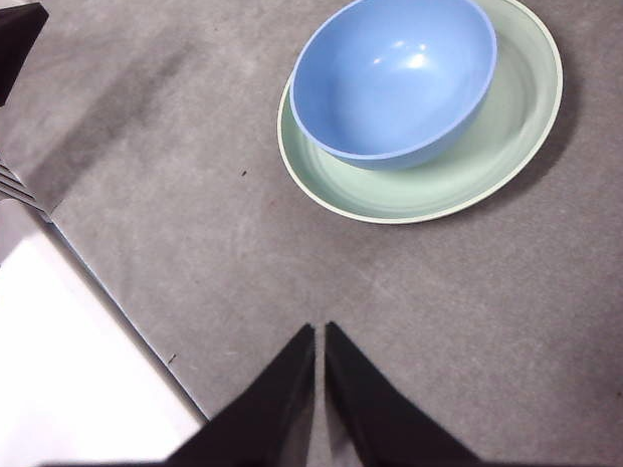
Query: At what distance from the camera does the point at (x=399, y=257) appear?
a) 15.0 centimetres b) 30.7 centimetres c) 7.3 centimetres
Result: b)
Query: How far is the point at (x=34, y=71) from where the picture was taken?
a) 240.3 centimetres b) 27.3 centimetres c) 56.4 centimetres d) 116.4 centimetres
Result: c)
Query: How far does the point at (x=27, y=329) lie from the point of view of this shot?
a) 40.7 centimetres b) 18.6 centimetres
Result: a)
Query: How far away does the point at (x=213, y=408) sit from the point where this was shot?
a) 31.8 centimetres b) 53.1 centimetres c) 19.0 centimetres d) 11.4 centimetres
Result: a)
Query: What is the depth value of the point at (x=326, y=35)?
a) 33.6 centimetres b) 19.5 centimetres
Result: a)
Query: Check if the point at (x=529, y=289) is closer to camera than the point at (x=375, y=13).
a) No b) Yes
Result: b)
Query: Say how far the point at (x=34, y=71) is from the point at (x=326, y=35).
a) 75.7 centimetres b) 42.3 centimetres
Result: b)
